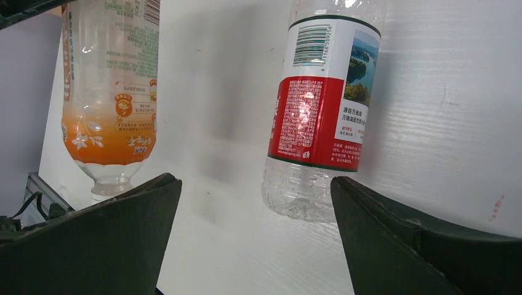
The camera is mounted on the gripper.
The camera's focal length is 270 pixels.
(1) From the tips of the fingers, how far forward along the approach axis is the tall orange tea bottle seen at (x=111, y=27)? A rough figure will do.
Solution: ~9 centimetres
(2) Compute the distance from the fingertips to the red label seen at (x=305, y=144). A rough figure will do.
Solution: ~4 centimetres
(3) The tall orange tea bottle seen at (x=111, y=27): left or right of the hand?
Solution: Left
